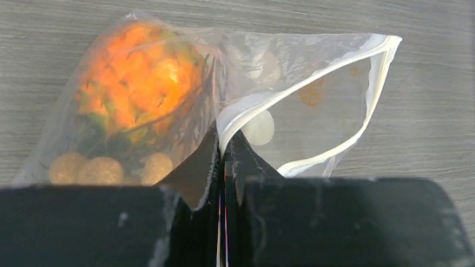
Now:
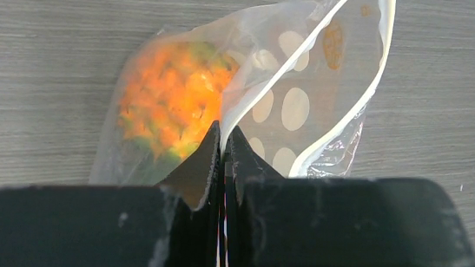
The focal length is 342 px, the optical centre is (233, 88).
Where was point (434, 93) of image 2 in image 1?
[408, 104]
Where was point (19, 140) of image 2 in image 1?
[3, 139]
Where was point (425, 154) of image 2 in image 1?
[400, 162]
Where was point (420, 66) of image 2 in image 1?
[394, 78]
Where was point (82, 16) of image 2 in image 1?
[72, 20]
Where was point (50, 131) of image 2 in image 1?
[35, 131]
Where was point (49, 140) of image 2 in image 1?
[33, 140]
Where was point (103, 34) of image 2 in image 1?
[93, 38]
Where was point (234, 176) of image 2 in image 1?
on the gripper
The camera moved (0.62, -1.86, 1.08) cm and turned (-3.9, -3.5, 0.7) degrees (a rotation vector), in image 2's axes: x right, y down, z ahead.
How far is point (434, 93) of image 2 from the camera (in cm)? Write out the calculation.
Match in image 1: (408, 104)
Lens distortion: small
Without the rotation = (408, 104) rotated by (3.9, 3.5, -0.7) degrees = (435, 79)
Parallax in y = 79 − 93 = -14 px
Pixels from centre = 79 − 88 = -9 px
Depth = (focal length × move down − pixels from centre × move ahead) / parallax = (342 × (-1.86) − (-9) × 1.08) / (-14) = (-636.12 − (-9.72)) / (-14) = -626.4 / (-14) = 44.7 cm
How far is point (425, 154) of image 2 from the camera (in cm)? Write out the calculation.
Match in image 1: (400, 162)
Lens distortion: small
Without the rotation = (400, 162) rotated by (3.9, 3.5, -0.7) degrees = (425, 138)
Parallax in y = 138 − 154 = -16 px
Pixels from centre = 138 − 88 = 50 px
Depth = (focal length × move down − pixels from centre × move ahead) / parallax = (342 × (-1.86) − 50 × 1.08) / (-16) = (-636.12 − 54) / (-16) = -690.12 / (-16) = 43.1 cm
